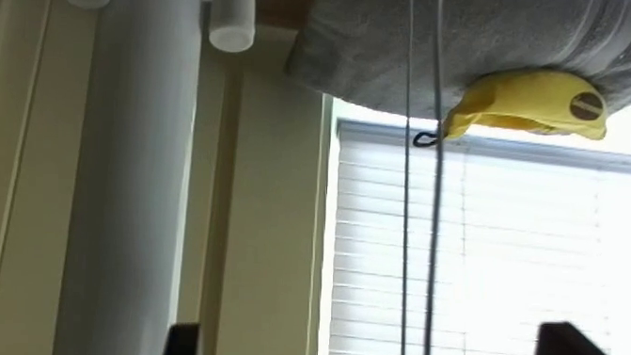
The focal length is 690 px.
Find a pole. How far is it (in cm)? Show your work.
Position in the image: (132, 173)
Endpoints: (78, 169), (185, 184)
Size in the image = sqrt((185 - 78)^2 + (184 - 169)^2) = 108 px
Actual size: about 3.5 cm
Distance = focal length * actual size / size in the image = 690 * 3.5 / 108 = 22.4 cm
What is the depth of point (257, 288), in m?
0.826
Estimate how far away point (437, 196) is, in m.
0.881
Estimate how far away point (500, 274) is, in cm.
88.8
